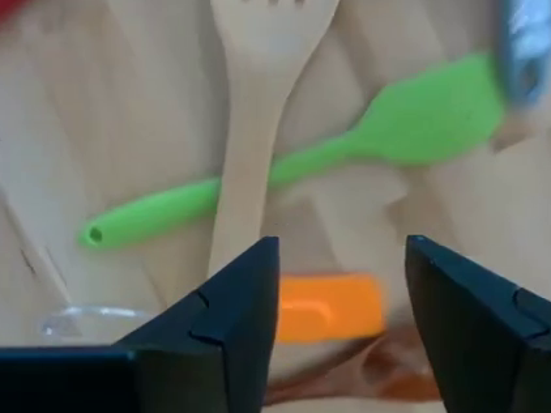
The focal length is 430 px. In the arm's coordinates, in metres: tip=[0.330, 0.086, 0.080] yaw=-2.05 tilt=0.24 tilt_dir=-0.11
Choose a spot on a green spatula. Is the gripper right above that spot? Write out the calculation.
Green spatula: at (327, 149)
Spot straight below the gripper: (351, 200)
Error right in the image ≈ -0.011 m
Error up in the image ≈ 0.024 m
Image right, in the arm's axes = (cos(yaw), sin(yaw)) = (cos(-2.05), sin(-2.05)) = (-0.461, -0.887)
Image up, in the arm's axes = (-sin(yaw), cos(yaw)) = (0.887, -0.461)
Move = error right · image right + error up · image up = -0.011 · (-0.461, -0.887) + 0.024 · (0.887, -0.461) = (0.026, -0.001) m
New position = tip + move = (0.330, 0.086) + (0.026, -0.001) = (0.356, 0.085) m
Length of the move = √(0.026² + (-0.001)²) = 0.026 m
Lined up (within 0.02 m)? 0.026 ≥ 0.02, so no
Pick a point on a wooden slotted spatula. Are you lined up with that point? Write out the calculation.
Wooden slotted spatula: at (255, 71)
Spot straight below the gripper: (351, 200)
Error right in the image ≈ -0.044 m
Error up in the image ≈ 0.058 m
Image right, in the arm's axes = (cos(yaw), sin(yaw)) = (cos(-2.05), sin(-2.05)) = (-0.461, -0.887)
Image up, in the arm's axes = (-sin(yaw), cos(yaw)) = (0.887, -0.461)
Move = error right · image right + error up · image up = -0.044 · (-0.461, -0.887) + 0.058 · (0.887, -0.461) = (0.072, 0.012) m
New position = tip + move = (0.330, 0.086) + (0.072, 0.012) = (0.402, 0.098) m
Length of the move = √(0.072² + 0.012²) = 0.073 m
Lined up (within 0.02 m)? 0.073 ≥ 0.02, so no
